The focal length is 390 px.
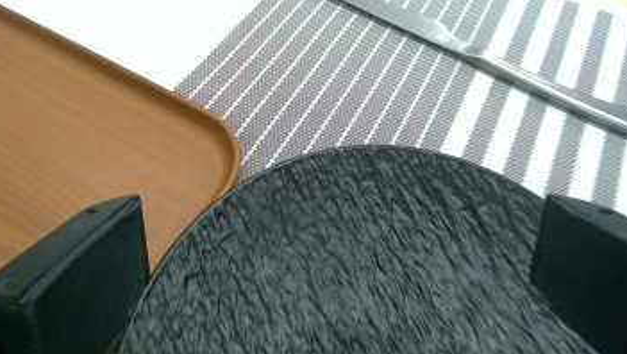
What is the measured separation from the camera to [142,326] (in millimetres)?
141

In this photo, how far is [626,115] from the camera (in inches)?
8.95

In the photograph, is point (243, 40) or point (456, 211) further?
point (243, 40)

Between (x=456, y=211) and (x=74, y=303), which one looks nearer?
(x=74, y=303)

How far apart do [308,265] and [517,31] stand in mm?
220

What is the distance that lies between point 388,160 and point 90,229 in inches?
5.40

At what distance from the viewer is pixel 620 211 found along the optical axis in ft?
0.660

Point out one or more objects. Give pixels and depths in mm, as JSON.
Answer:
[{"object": "plate", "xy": [370, 272], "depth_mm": 163}, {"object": "knife", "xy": [538, 84], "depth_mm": 238}]

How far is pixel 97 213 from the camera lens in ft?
0.256

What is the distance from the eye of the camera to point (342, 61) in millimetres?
244

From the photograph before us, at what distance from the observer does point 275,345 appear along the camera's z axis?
0.147 meters

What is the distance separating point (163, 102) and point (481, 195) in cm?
17.0

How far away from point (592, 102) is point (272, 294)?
215mm

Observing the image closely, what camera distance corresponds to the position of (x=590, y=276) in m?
0.078

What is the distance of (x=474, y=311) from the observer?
0.515 feet

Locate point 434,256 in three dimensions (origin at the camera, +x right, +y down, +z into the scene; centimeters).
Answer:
(5.2, 3.4, 16.7)

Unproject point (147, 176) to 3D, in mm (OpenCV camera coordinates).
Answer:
(-84, 0, 193)

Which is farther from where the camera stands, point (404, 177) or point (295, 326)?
point (404, 177)
